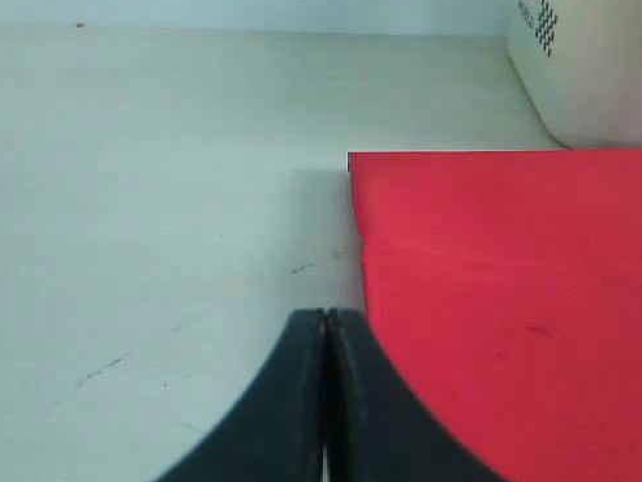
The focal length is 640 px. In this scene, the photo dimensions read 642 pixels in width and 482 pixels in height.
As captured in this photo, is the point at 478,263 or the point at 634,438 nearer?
the point at 634,438

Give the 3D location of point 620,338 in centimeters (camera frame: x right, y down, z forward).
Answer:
(15.4, 4.9, 33.7)

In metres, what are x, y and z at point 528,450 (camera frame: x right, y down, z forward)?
(0.090, 0.090, 0.288)

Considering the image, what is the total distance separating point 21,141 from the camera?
482 mm

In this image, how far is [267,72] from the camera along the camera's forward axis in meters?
0.588

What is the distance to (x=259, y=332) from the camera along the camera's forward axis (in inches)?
13.69

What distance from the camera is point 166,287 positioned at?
1.222ft

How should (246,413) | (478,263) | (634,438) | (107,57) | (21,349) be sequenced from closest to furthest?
(246,413)
(634,438)
(21,349)
(478,263)
(107,57)

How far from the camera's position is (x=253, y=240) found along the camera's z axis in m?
0.404

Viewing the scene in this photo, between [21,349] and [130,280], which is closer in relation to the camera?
[21,349]

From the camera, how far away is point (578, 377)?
31.8 centimetres

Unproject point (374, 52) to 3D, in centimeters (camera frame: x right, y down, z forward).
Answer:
(5.4, -18.9, 62.9)

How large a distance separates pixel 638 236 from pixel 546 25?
0.196m

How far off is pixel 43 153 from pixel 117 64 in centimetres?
15.1

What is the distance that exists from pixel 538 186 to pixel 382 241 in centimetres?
12.6

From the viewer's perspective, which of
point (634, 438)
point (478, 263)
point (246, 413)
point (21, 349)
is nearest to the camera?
point (246, 413)

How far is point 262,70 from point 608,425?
0.419 metres

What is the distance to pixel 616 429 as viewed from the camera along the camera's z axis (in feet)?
0.976

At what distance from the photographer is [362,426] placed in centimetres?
8.1

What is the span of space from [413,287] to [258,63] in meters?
0.333

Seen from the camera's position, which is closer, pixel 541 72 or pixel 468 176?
pixel 468 176

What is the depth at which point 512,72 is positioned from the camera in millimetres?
600

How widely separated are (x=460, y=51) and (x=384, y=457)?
0.614m
